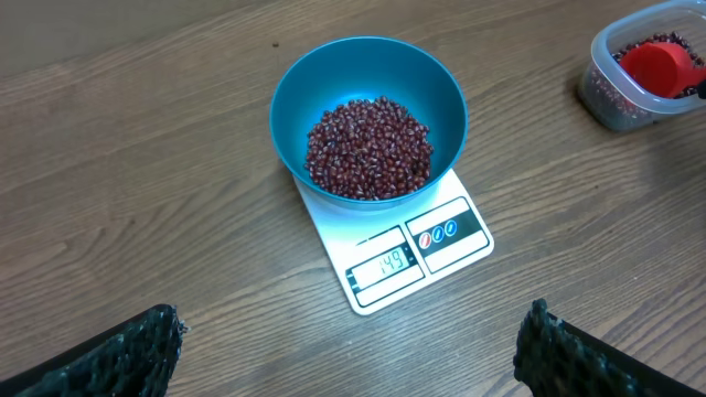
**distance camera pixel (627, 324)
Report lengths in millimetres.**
The distance from the camera to pixel (627, 324) is 335mm.

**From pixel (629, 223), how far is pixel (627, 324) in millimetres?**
A straight line from pixel (629, 223) to pixel (627, 324) would be 106mm long.

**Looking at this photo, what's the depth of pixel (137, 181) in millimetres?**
Looking through the camera, pixel (137, 181) is about 394mm away.

